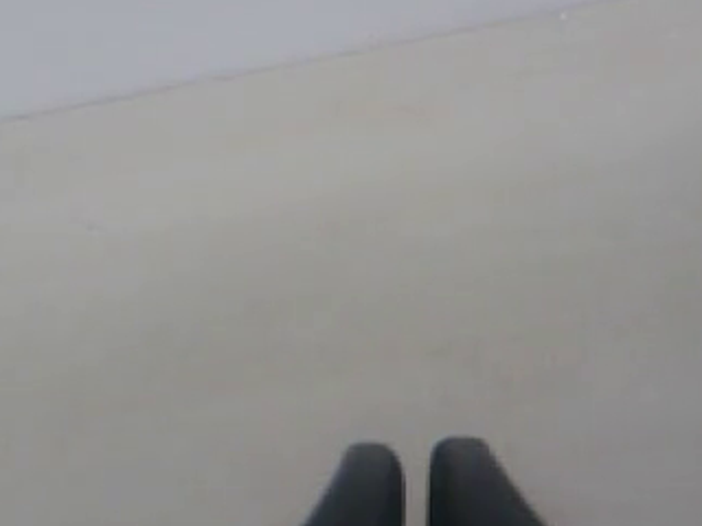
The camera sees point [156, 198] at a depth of 48 centimeters.
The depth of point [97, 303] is 42 centimeters.
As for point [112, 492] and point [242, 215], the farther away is point [242, 215].
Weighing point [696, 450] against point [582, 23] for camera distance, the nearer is point [696, 450].
